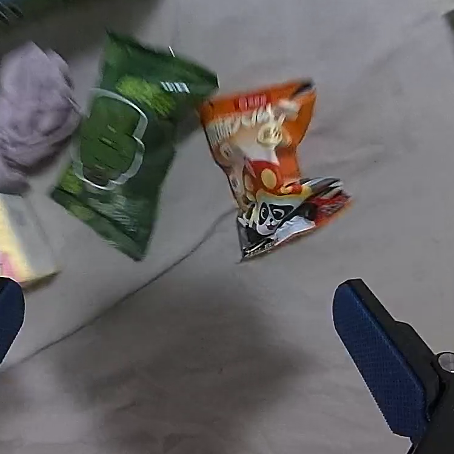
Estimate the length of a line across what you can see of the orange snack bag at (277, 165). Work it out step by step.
Real size ~ 7.3 cm
Edge pixels: (254, 89), (298, 235)
Size in pixels = sqrt((298 - 254)**2 + (235 - 89)**2) = 152 px
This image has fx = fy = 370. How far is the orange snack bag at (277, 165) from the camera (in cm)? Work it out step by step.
Depth = focal length * real size / size in pixels = 370 * 7.3 / 152 = 17.8 cm
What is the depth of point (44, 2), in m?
0.181
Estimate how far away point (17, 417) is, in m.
0.193
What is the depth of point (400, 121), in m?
0.163
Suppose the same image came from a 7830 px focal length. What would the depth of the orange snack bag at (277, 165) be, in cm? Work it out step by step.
Depth = focal length * real size / size in pixels = 7830 * 7.3 / 152 = 376.0 cm
